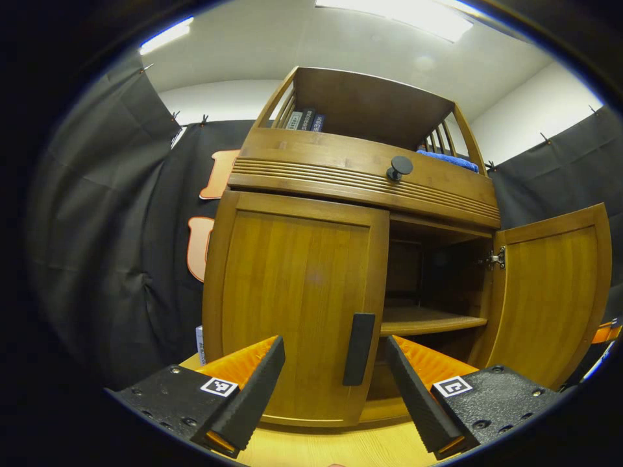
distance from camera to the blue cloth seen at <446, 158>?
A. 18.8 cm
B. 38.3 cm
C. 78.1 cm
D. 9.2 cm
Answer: B
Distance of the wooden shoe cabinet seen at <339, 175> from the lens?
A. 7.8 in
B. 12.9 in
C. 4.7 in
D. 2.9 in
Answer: B
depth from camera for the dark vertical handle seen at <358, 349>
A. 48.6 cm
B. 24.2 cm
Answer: B
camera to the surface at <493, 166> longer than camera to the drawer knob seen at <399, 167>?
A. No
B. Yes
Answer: B
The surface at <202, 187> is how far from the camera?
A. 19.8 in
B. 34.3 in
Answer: B
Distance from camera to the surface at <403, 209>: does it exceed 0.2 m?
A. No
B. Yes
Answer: B
